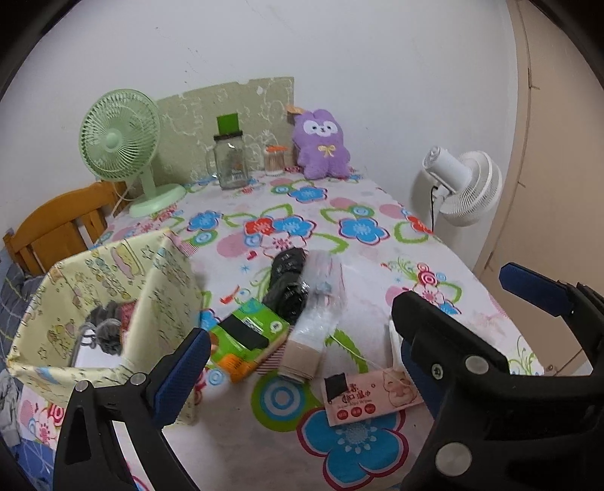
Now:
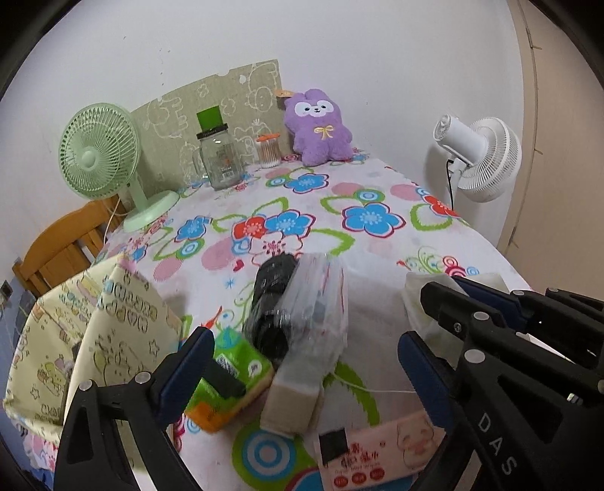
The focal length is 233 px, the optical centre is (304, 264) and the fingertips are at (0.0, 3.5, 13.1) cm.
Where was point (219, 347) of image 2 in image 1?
[244, 313]
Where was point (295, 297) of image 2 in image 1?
[310, 276]
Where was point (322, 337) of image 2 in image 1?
[328, 306]
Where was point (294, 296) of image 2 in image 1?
[309, 275]
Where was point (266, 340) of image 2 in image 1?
[287, 306]
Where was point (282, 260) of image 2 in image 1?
[294, 252]
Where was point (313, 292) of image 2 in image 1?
[322, 274]
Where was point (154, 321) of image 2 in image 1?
[188, 289]
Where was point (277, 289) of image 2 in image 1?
[295, 271]
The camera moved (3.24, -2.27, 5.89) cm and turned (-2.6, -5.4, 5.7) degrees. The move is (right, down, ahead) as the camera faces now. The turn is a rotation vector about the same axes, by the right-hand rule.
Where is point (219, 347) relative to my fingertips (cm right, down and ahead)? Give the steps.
Match in image 1: (244, 313)
Lens distortion: too large to triangulate
Estimated depth ~ 15.9 cm
Right of the camera ~ -6.4 cm
Down from the camera ~ 6.3 cm
From the fingertips = (right, down, depth) - fingertips = (-6.4, 6.3, 15.9) - (0.0, 3.5, 13.1) = (-6.4, 2.8, 2.8) cm
If I closed now, would that point be between the fingertips? no
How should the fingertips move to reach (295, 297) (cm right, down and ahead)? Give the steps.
Match in image 1: (310, 276)
Lens distortion: small
Without the rotation = (310, 276) rotated by (2.6, 5.4, -5.7) degrees = (333, 264)
Disparity in x = 333 - 295 = 38 px
Pixels from centre = 333 - 304 = 29 px
Depth = (focal length * move right - pixels from centre * move ahead) / disparity = (233 * 3.24 - 29 * 5.89) / 38 = (754.92 - 170.81) / 38 = 584.11 / 38 = 15.4 cm
Right of the camera = (x - centre x) * depth / focal length = (295 - 304) * 15.4 / 233 = -0.6 cm
Down from the camera = (y - centre y) * depth / focal length = (297 - 264) * 15.4 / 233 = 2.2 cm
From the fingertips = (right, down, depth) - fingertips = (-0.6, 2.2, 15.4) - (0.0, 3.5, 13.1) = (-0.6, -1.3, 2.3) cm
If I closed now, would that point be between the fingertips? no
